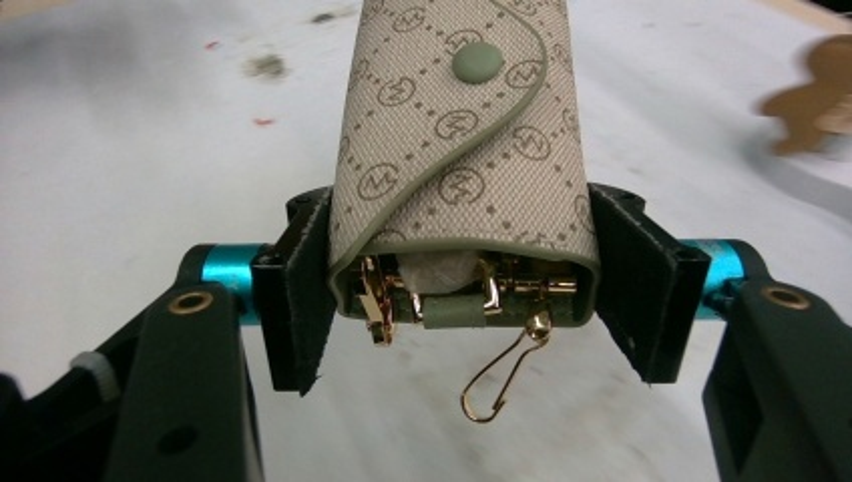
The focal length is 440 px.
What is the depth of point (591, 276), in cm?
9.1
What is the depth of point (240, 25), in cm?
31.2
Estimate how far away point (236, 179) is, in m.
0.222
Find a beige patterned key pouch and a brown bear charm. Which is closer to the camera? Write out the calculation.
Beige patterned key pouch: at (463, 229), depth ≈ 8.1 cm
Brown bear charm: at (812, 105), depth ≈ 18.6 cm
Compare the depths: 8.1 < 18.6
Answer: beige patterned key pouch
